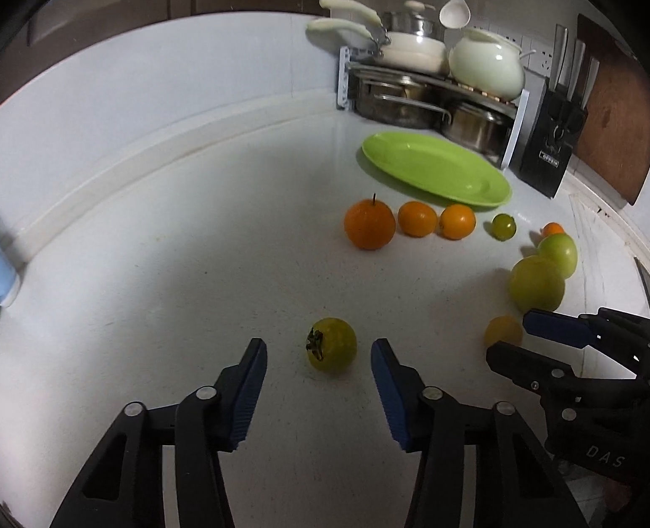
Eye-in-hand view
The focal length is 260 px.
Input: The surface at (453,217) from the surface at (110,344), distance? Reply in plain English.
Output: Straight line: 295 mm.
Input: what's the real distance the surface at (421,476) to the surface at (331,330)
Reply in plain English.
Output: Roughly 88 mm in a straight line.
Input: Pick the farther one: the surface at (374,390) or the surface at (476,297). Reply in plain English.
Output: That's the surface at (476,297).
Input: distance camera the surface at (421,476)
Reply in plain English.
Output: It's roughly 44 mm from the lens.
